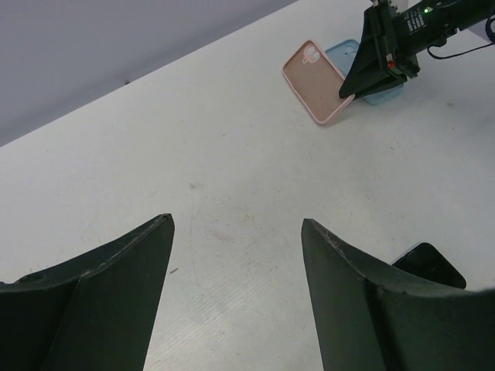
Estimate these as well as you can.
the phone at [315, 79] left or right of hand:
right
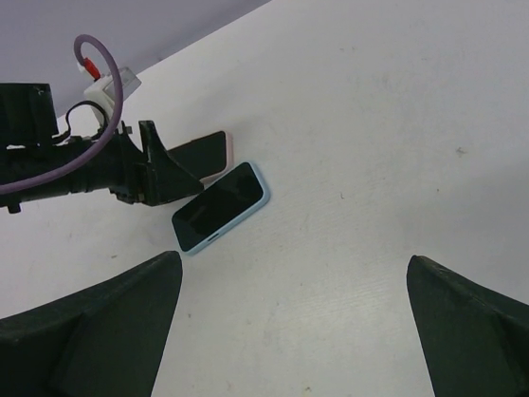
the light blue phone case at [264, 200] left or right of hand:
left
